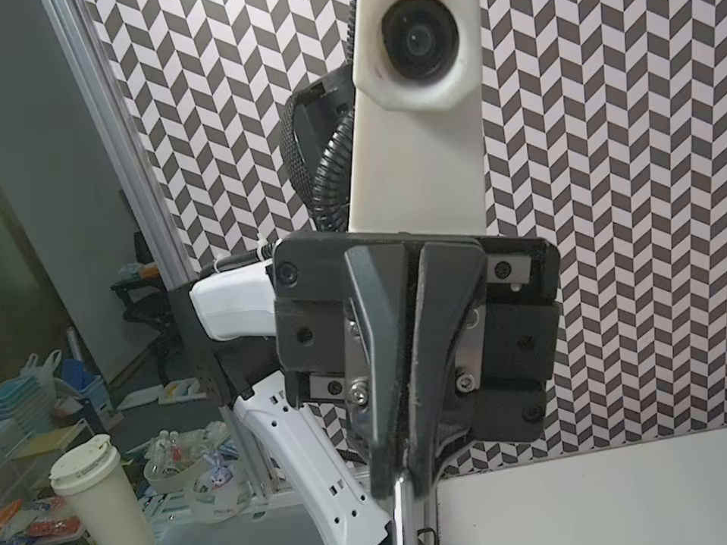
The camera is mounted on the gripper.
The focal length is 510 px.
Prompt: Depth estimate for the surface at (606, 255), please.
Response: About 67.4 cm.

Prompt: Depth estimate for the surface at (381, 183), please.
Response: About 16.7 cm.

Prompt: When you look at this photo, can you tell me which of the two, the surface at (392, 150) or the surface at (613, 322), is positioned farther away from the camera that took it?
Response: The surface at (613, 322).

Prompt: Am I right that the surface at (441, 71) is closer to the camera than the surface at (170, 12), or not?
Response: Yes.

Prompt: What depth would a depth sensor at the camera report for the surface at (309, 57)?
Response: About 64.2 cm.

